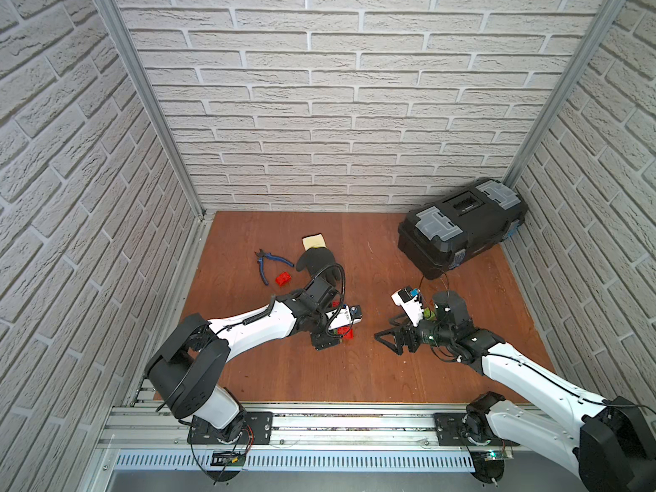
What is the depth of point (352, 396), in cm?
80.7
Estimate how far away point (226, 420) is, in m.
0.621
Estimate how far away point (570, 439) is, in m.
0.494
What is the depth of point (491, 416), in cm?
63.0
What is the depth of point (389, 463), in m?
0.715
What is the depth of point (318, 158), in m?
1.083
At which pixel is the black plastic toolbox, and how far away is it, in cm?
(439, 235), 92.7 cm
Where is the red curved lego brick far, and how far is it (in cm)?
(284, 278), 101.8 cm
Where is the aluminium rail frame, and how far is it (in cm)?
(307, 440), 74.5 cm
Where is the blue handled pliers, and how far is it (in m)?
(261, 255), 1.075 m
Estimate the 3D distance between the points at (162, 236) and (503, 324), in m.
1.125
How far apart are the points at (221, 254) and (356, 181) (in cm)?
56.6
